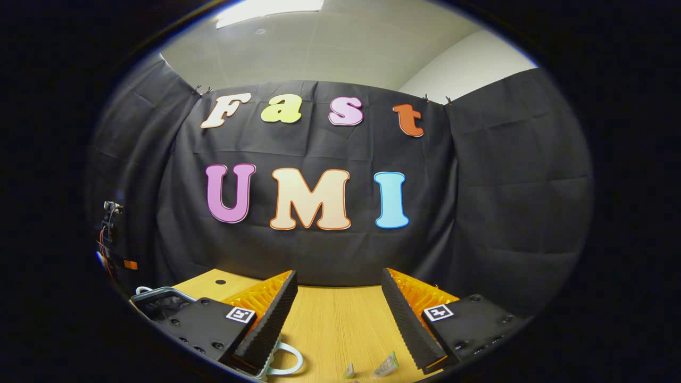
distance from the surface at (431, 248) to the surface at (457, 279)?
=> I'd say 31.9 centimetres.
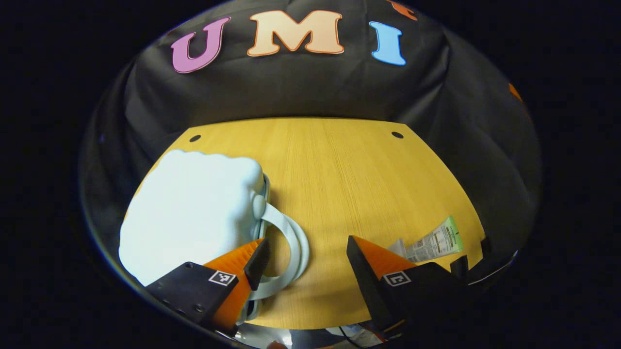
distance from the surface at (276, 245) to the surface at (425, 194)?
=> I'd say 38.1 centimetres.
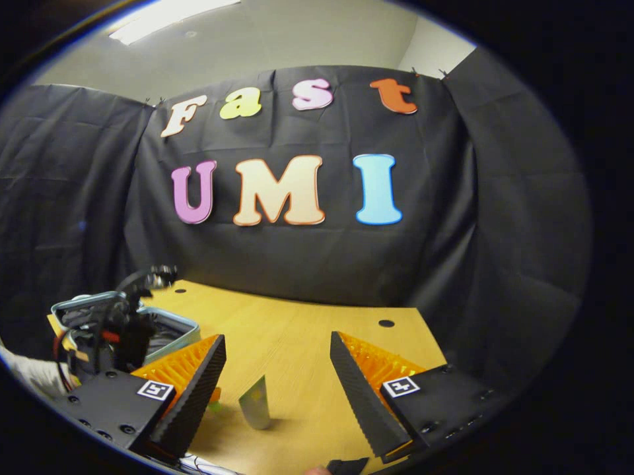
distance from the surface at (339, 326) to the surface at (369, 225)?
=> I'd say 41.3 centimetres.
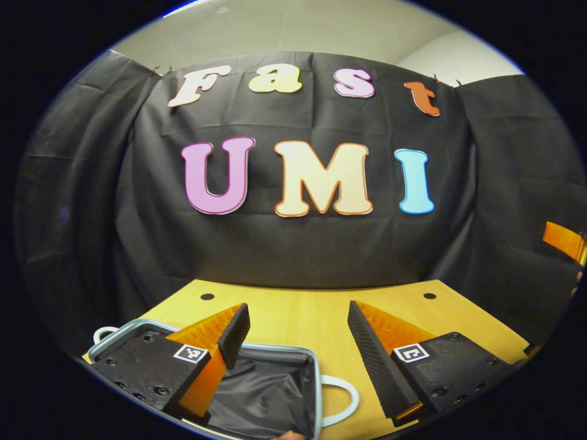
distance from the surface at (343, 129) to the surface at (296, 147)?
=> I'd say 19.7 centimetres.
